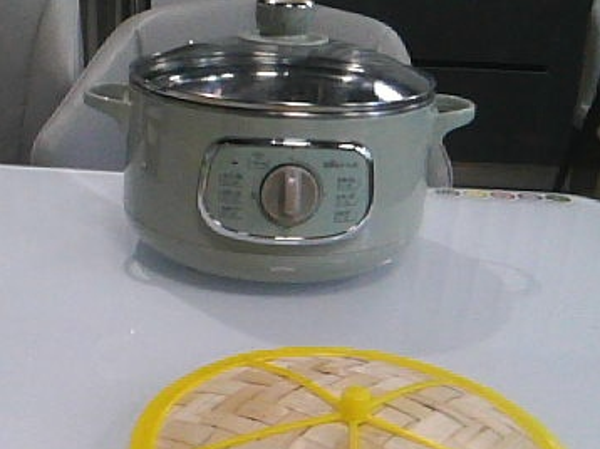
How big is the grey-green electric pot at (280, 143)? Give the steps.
Physical span ≈ 25.3 cm
Edge pixels: (133, 65), (413, 237)
Span in the image = √((413 − 133)² + (237 − 65)²) = 329 px
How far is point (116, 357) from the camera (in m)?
0.52
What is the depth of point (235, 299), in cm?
60.6
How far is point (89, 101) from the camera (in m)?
0.64
